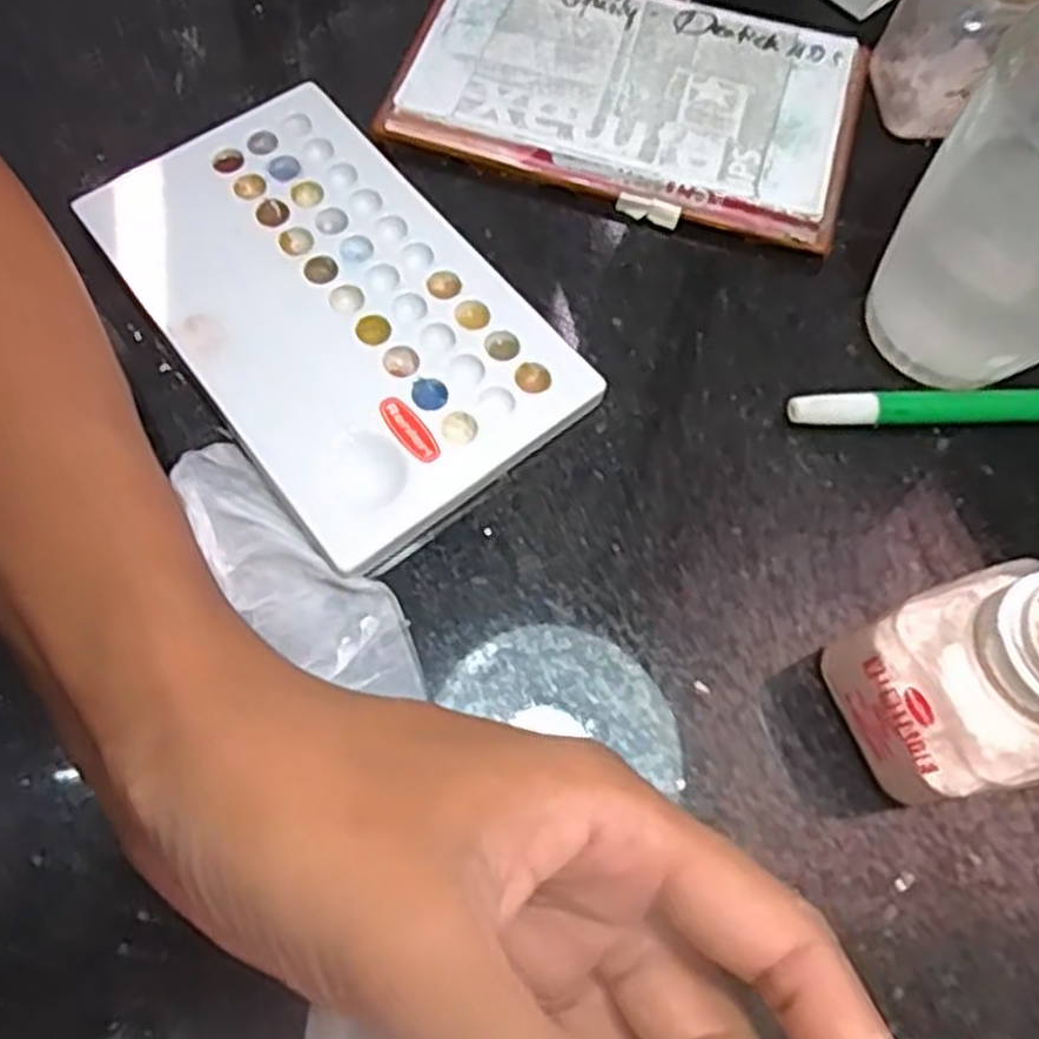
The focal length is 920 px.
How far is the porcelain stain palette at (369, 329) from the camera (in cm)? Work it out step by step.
Edge pixels: (199, 135), (482, 493)
Actual span ≈ 13.9 cm
Span in pixels = √((482 − 199)² + (493 − 135)²) = 456 px
Depth = focal length × actual span / span in pixels = 920 × 13.9 / 456 = 28.0 cm
